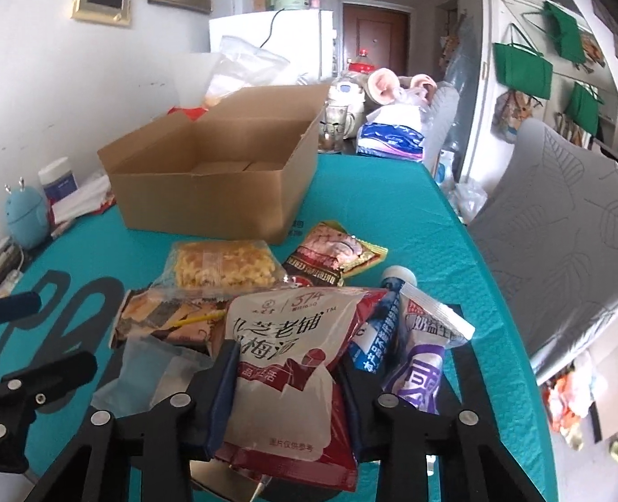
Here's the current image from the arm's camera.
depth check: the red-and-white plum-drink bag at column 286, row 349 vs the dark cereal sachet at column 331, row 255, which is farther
dark cereal sachet

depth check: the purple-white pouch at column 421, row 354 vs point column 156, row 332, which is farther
point column 156, row 332

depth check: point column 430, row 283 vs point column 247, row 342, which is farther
point column 430, row 283

